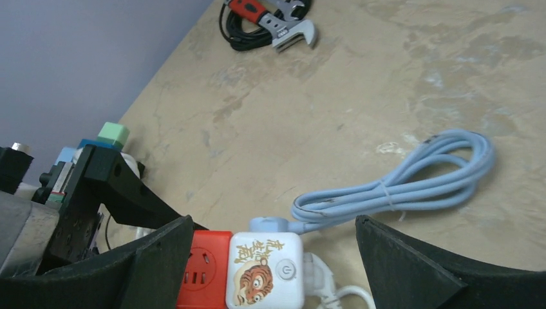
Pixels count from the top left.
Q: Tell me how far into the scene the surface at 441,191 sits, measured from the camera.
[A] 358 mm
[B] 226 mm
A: [B]
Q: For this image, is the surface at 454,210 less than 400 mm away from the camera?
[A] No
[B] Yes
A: [B]
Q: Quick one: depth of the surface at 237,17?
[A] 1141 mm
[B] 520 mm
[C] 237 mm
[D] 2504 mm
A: [B]
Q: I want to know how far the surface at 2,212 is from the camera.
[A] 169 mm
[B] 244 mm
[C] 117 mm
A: [C]
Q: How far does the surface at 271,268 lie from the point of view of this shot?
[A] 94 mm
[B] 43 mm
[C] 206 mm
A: [C]
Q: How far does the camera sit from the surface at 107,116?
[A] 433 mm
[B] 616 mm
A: [B]
